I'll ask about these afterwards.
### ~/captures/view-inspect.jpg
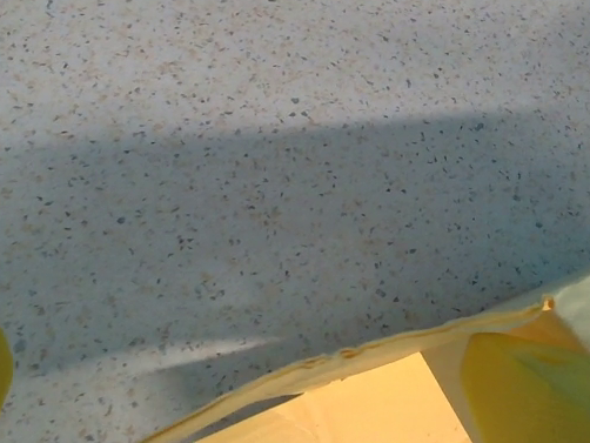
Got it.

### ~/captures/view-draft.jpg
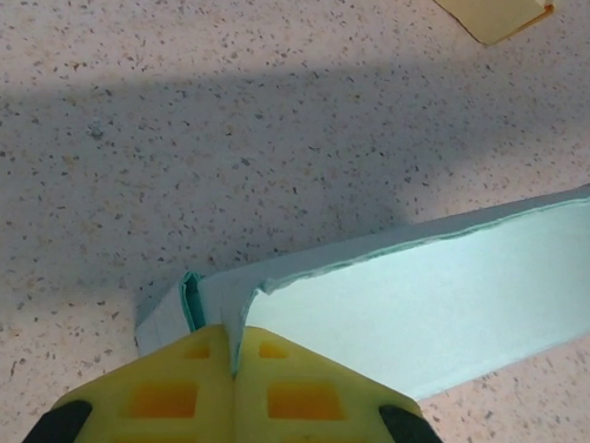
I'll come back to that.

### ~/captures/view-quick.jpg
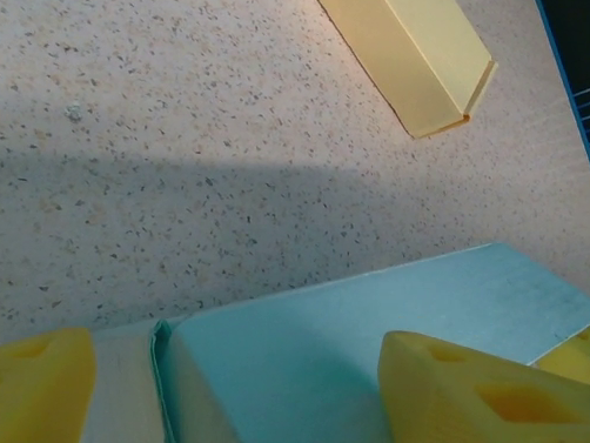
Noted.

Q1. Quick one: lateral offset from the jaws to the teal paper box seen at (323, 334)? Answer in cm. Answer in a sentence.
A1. The side offset from the fingertips to the teal paper box seen at (323, 334) works out to 2.1 cm right.

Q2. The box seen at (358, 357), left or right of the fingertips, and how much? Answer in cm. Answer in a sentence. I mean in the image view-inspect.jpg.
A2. The left-right offset of the box seen at (358, 357) with respect to the end effector is 5.2 cm right.

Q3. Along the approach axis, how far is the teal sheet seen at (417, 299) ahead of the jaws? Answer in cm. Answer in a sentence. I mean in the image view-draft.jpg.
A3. Along the tool axis, the teal sheet seen at (417, 299) sits beyond the tool tip by 2.7 cm.

